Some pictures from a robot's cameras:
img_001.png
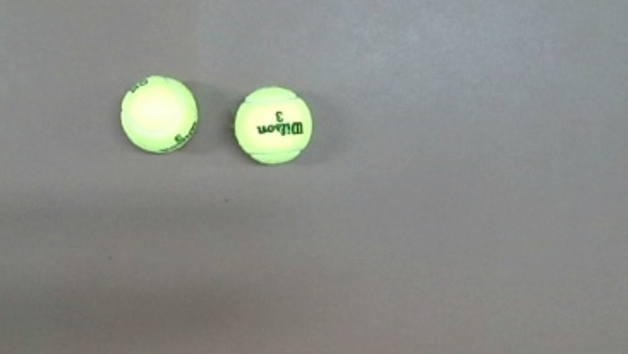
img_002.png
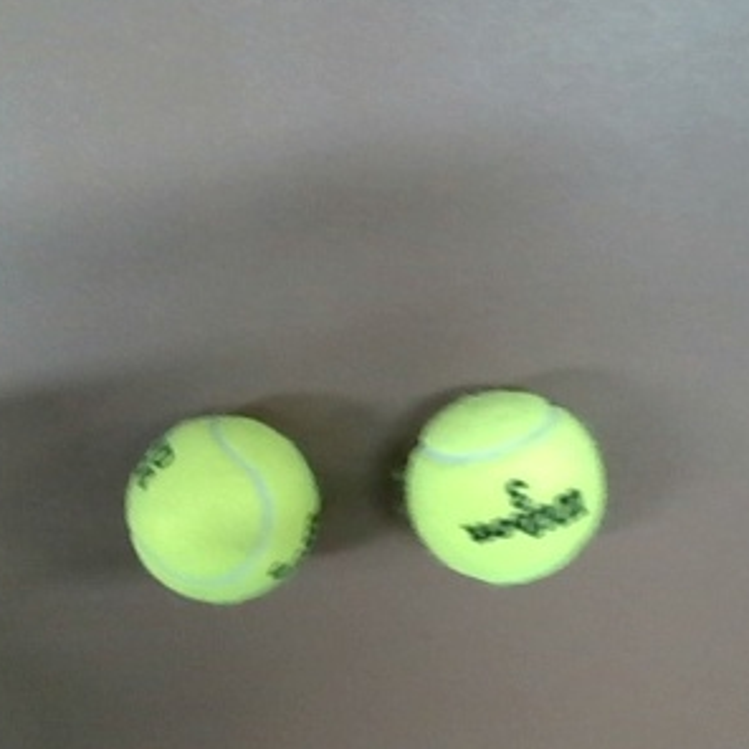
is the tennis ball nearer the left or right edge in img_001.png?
left
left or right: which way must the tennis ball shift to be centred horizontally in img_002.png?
right
